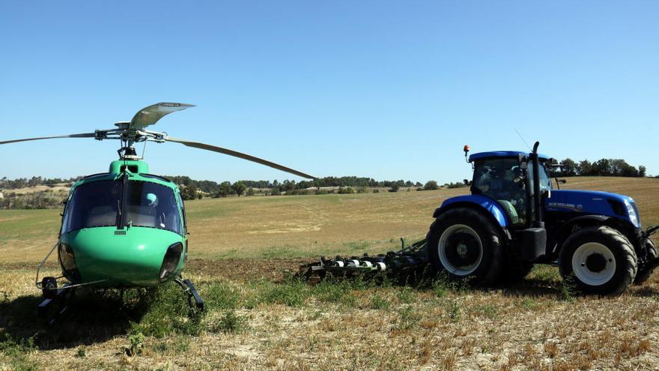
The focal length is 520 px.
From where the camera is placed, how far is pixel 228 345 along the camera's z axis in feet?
18.2

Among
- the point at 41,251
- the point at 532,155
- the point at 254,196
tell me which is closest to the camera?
the point at 532,155

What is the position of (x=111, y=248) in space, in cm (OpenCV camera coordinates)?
(-228, 66, 543)

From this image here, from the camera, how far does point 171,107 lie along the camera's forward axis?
5.25m

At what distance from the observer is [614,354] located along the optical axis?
4.89 metres

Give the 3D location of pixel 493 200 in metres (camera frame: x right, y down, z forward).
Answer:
(2.78, 0.25, 8.85)

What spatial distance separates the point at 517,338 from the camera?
5.59 meters

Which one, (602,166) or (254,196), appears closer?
(602,166)

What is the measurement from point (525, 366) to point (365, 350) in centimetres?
152

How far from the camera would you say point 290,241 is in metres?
24.2

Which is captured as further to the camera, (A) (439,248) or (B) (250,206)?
(B) (250,206)

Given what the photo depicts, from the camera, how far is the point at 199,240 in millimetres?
27594

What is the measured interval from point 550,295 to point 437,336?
2.92 meters

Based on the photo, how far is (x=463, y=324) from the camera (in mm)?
6199

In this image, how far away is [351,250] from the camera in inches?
691

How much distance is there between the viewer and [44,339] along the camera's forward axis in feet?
19.1

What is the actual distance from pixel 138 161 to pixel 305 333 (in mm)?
3085

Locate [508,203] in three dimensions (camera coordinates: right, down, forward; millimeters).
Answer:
(3016, 302, 8750)

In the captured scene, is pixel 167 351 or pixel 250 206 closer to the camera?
pixel 167 351

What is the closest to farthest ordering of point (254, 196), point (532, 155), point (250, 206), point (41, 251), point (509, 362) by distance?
point (509, 362), point (532, 155), point (41, 251), point (250, 206), point (254, 196)

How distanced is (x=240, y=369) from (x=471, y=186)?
588 centimetres

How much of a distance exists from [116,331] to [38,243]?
92.2 ft

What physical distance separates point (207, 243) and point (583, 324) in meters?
22.2
